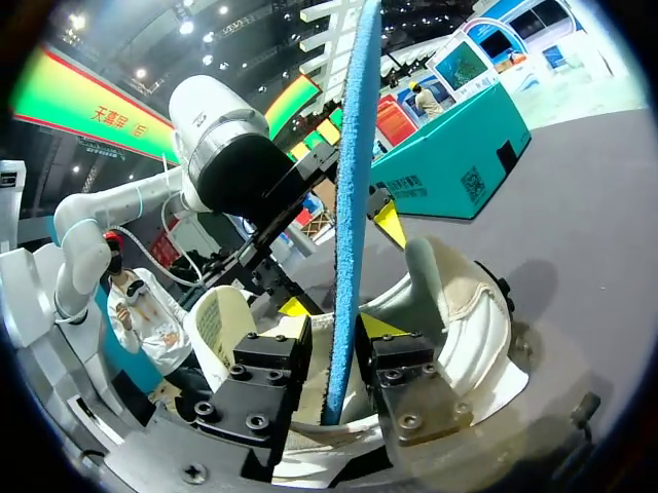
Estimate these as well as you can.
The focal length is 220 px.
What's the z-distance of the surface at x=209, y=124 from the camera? Around 0.171 m.
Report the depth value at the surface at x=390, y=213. Around 0.157 m.
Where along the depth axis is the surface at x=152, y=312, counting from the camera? Around 0.890 m.
